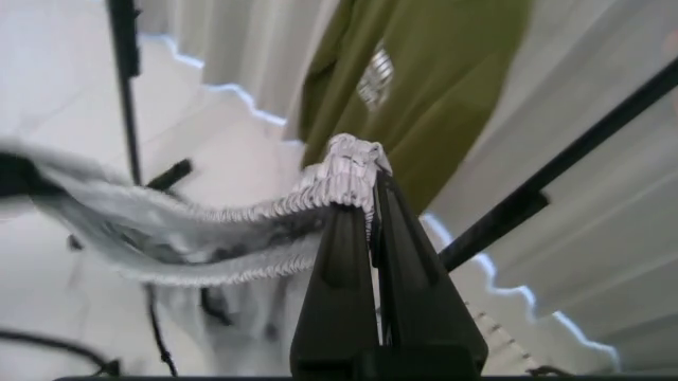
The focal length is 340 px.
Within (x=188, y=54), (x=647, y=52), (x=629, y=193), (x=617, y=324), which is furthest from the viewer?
(x=188, y=54)

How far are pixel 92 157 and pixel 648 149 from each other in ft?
5.232

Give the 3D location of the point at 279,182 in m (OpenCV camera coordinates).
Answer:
(-0.211, -0.029, 1.255)

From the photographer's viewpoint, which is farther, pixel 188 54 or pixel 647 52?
pixel 188 54

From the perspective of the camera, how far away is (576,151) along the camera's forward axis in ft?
1.340

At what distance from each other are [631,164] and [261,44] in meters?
1.238

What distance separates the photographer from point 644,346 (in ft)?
4.045

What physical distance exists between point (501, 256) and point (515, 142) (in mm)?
503

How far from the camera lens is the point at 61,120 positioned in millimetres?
1091

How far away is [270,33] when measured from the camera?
121.3 centimetres

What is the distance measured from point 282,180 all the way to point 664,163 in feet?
3.693

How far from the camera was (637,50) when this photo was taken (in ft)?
2.605

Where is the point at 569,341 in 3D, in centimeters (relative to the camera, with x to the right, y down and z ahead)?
(90.5, 58.9, 131.6)

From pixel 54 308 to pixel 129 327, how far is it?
17.1 cm

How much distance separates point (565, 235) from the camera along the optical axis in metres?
1.124

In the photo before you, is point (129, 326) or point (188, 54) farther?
point (188, 54)

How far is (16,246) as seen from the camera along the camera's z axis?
2.751 feet

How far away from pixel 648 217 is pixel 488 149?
18.71 inches

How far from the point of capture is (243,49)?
132.9 centimetres

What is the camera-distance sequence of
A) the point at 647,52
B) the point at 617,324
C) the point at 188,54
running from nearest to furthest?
1. the point at 647,52
2. the point at 617,324
3. the point at 188,54

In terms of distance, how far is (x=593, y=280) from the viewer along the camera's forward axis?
1161 millimetres

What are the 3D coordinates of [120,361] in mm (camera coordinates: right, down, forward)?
(-495, 391, 771)

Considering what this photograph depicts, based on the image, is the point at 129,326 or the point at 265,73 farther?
the point at 265,73
